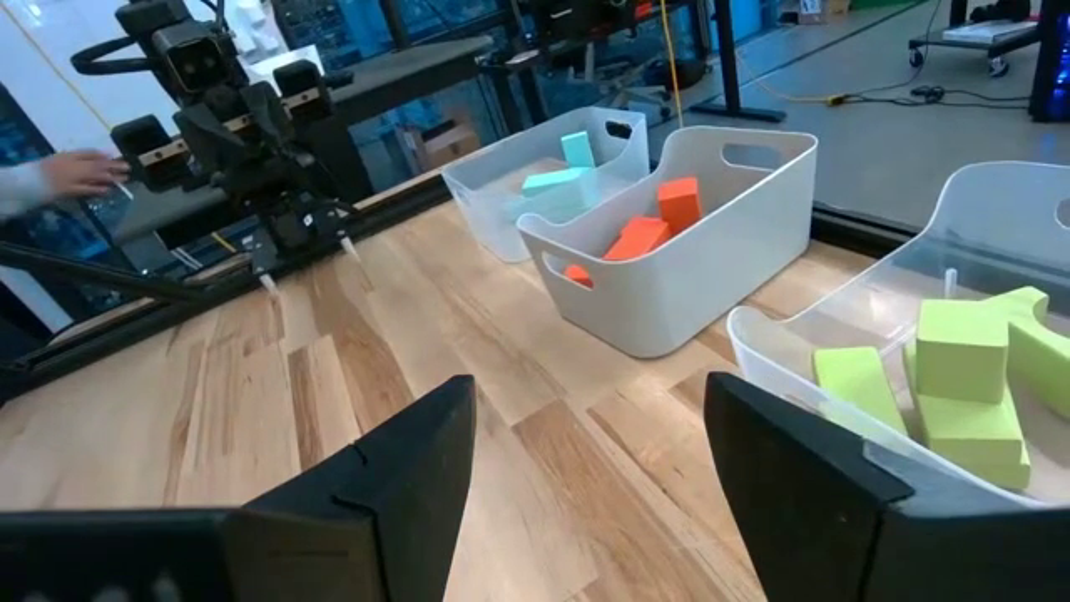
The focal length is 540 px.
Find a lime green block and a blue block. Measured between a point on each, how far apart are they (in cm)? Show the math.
Lime green block: at (963, 340), depth ≈ 21.6 cm
Blue block: at (574, 142), depth ≈ 61.5 cm
Offset across the image ≈ 23.8 cm
Depth offset = 61.5 - 21.6 = 39.9 cm
Distance = √(offset across the image² + depth offset²) = √(23.8² + 39.9²) = 46.5 cm
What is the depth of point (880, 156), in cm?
244.4
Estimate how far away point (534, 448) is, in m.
0.326
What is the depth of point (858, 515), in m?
0.061
